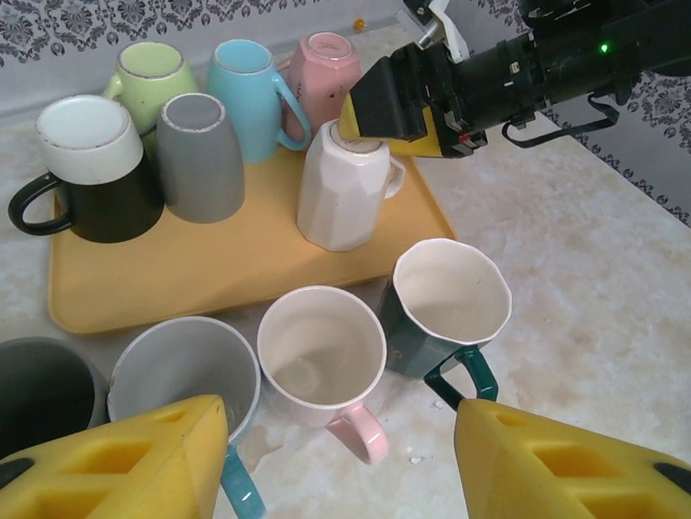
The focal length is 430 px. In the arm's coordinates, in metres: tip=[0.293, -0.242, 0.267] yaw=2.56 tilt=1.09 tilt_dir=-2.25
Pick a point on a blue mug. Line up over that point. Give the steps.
Blue mug: pixel (248, 97)
Spot straight below the gripper: below the image
Error right in the image: about -0.064 m
Error up in the image: about 0.340 m
Image right, in the arm's axes = (cos(yaw), sin(yaw)) = (cos(2.56), sin(2.56)) = (-0.836, 0.549)
Image up, in the arm's axes = (-sin(yaw), cos(yaw)) = (-0.549, -0.836)
Move = error right * image right + error up * image up = -0.064 * (-0.836, 0.549) + 0.340 * (-0.549, -0.836) = (-0.133, -0.319) m
New position = tip + move = (0.293, -0.242) + (-0.133, -0.319) = (0.160, -0.561) m
Length of the move = sqrt((-0.133)^2 + (-0.319)^2) = 0.346 m
Lined up before the move (within 0.02 m)? 0.346 >= 0.02, so no
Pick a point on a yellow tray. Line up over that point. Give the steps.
Yellow tray: pixel (216, 281)
Spot straight below the gripper: below the image
Error right in the image: about -0.071 m
Error up in the image: about 0.184 m
Image right, in the arm's axes = (cos(yaw), sin(yaw)) = (cos(2.56), sin(2.56)) = (-0.836, 0.549)
Image up, in the arm's axes = (-sin(yaw), cos(yaw)) = (-0.549, -0.836)
Move = error right * image right + error up * image up = -0.071 * (-0.836, 0.549) + 0.184 * (-0.549, -0.836) = (-0.042, -0.193) m
New position = tip + move = (0.293, -0.242) + (-0.042, -0.193) = (0.251, -0.435) m
Length of the move = sqrt((-0.042)^2 + (-0.193)^2) = 0.198 m
Lined up before the move (within 0.02 m)? 0.198 >= 0.02, so no
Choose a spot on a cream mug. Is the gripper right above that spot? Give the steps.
Cream mug: pixel (321, 351)
Spot straight below the gripper: below the image
Error right in the image: about 0.023 m
Error up in the image: about 0.111 m
Image right, in the arm's axes = (cos(yaw), sin(yaw)) = (cos(2.56), sin(2.56)) = (-0.836, 0.549)
Image up, in the arm's axes = (-sin(yaw), cos(yaw)) = (-0.549, -0.836)
Move = error right * image right + error up * image up = 0.023 * (-0.836, 0.549) + 0.111 * (-0.549, -0.836) = (-0.080, -0.080) m
New position = tip + move = (0.293, -0.242) + (-0.080, -0.080) = (0.213, -0.322) m
Length of the move = sqrt((-0.080)^2 + (-0.080)^2) = 0.113 m
Lined up (within 0.02 m)? 0.113 >= 0.02, so no
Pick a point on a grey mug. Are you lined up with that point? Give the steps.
Grey mug: pixel (200, 157)
Spot straight below the gripper: below the image
Error right in the image: about -0.093 m
Error up in the image: about 0.255 m
Image right, in the arm's axes = (cos(yaw), sin(yaw)) = (cos(2.56), sin(2.56)) = (-0.836, 0.549)
Image up, in the arm's axes = (-sin(yaw), cos(yaw)) = (-0.549, -0.836)
Move = error right * image right + error up * image up = -0.093 * (-0.836, 0.549) + 0.255 * (-0.549, -0.836) = (-0.062, -0.264) m
New position = tip + move = (0.293, -0.242) + (-0.062, -0.264) = (0.231, -0.506) m
Length of the move = sqrt((-0.062)^2 + (-0.264)^2) = 0.271 m
Lined up (within 0.02 m)? 0.271 >= 0.02, so no
